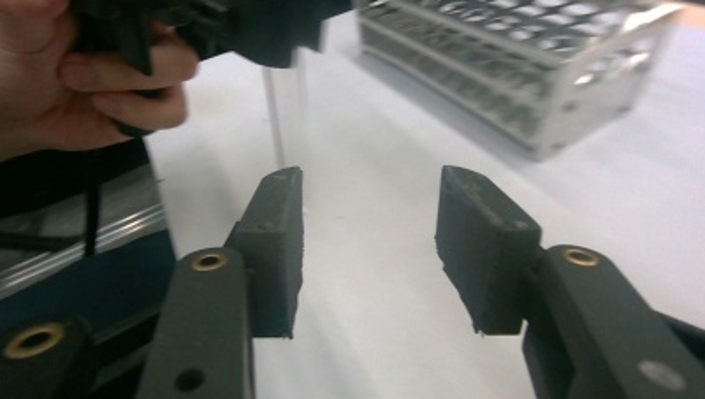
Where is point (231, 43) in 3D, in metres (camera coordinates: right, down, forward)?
(-0.040, -0.052, 0.126)

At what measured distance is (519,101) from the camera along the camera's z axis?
0.26 meters

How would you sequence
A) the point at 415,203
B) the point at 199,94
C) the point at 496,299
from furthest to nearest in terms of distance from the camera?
the point at 199,94, the point at 415,203, the point at 496,299

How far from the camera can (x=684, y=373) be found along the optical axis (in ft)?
0.16

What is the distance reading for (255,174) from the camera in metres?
0.30

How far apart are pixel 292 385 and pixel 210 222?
135mm

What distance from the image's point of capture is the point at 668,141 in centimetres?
26.4

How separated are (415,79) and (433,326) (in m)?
0.25

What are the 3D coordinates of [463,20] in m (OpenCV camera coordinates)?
(0.079, -0.128, 0.274)

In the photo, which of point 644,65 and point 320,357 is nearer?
point 320,357

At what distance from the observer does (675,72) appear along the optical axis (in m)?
0.32

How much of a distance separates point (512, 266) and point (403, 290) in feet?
0.45

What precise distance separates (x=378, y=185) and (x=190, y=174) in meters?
0.16

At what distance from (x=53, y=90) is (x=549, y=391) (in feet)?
0.77

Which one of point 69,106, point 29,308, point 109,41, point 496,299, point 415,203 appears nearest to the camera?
point 496,299

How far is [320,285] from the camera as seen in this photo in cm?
22.0

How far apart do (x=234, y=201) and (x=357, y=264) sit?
0.11m

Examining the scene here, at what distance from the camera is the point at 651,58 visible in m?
0.26

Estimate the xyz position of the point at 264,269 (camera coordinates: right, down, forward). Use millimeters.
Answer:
(-18, 14, 76)

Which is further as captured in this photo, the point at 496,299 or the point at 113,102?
the point at 113,102

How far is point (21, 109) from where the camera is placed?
0.18 metres

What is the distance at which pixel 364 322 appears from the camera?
0.655ft

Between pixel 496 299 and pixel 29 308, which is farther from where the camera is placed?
pixel 29 308
